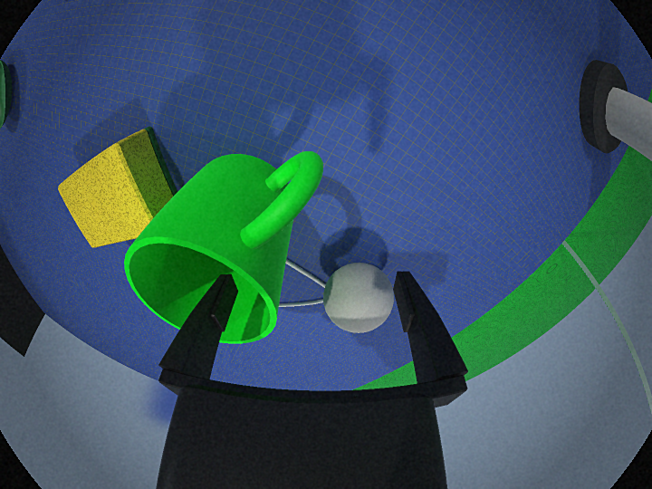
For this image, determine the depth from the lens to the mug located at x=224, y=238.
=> 80 millimetres
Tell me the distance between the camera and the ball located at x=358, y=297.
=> 155 millimetres
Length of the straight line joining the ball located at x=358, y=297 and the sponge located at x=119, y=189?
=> 176 millimetres
